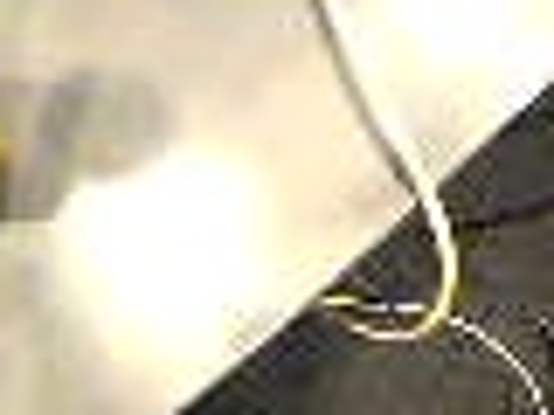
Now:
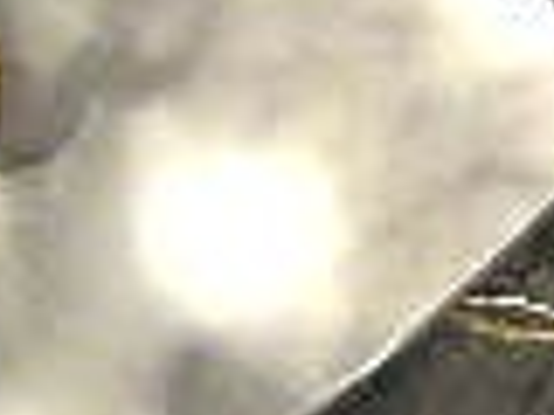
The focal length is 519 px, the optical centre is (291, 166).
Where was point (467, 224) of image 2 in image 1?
[307, 268]
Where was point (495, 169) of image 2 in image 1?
[324, 236]
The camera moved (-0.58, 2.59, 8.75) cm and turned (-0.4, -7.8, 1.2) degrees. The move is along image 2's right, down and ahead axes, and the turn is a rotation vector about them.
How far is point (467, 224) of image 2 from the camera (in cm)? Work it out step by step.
Same point in image 1: (307, 268)
Lens distortion: small
With the camera's turn undone = (307, 268) rotated by (0.4, 7.8, -1.2) degrees = (381, 265)
Shift in x = 381 - 467 = -86 px
Pixels from centre = 381 - 291 = 90 px
Depth = (focal length * move right - pixels from centre * move ahead) / shift = (519 * (-0.58) - 90 * 8.75) / (-86) = (-301.02 - 787.5) / (-86) = -1088.52 / (-86) = 12.7 cm
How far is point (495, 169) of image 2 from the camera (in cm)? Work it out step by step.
Same point in image 1: (324, 236)
Lens distortion: too large to triangulate
Depth ~ 11.9 cm
